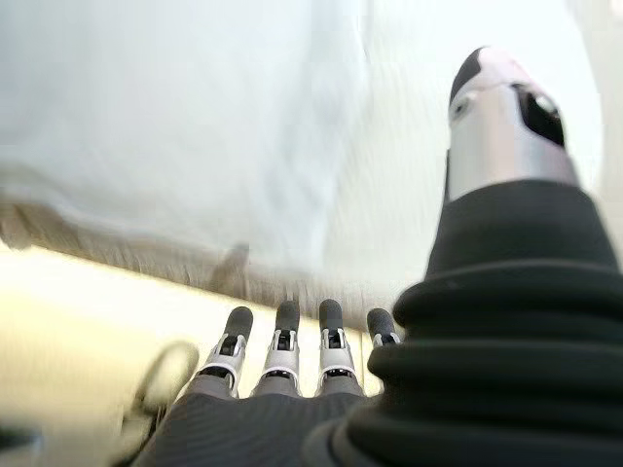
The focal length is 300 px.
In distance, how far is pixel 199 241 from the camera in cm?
30.8

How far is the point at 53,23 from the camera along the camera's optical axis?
0.223 metres

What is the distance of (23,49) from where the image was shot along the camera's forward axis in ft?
0.746

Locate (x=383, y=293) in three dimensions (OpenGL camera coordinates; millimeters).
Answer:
(85, -62, -328)

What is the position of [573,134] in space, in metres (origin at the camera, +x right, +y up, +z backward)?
(0.276, 0.106, -0.310)

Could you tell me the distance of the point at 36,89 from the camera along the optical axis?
0.822 ft

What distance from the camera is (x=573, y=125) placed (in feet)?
1.014

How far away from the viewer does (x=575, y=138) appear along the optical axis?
310 mm

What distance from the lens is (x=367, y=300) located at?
0.335 metres

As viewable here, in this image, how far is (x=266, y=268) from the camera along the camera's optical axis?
321mm

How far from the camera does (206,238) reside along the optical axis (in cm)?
30.6
